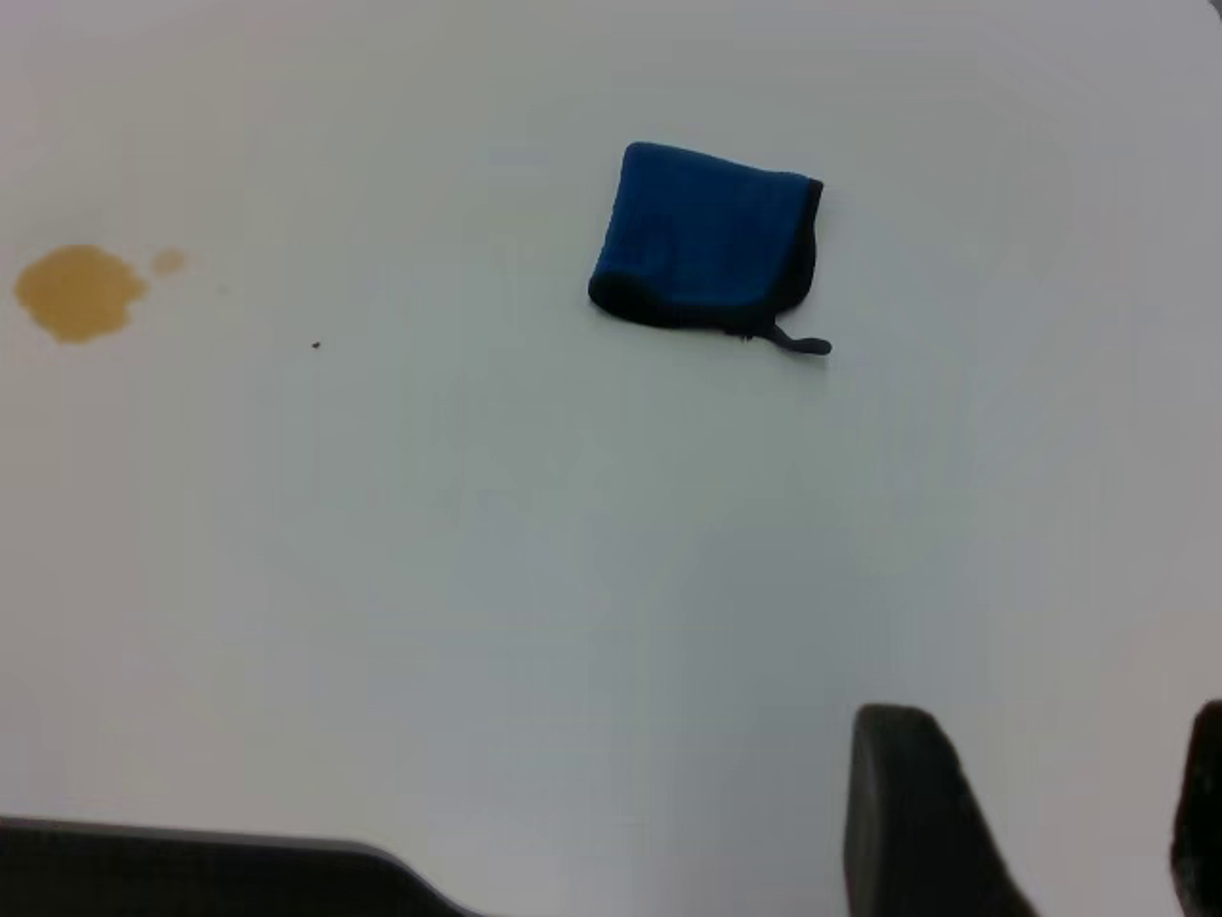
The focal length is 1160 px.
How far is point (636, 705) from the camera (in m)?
0.486
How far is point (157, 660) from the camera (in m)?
0.494
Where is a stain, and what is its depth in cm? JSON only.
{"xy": [79, 291], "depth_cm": 60.0}
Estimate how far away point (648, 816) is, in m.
0.461
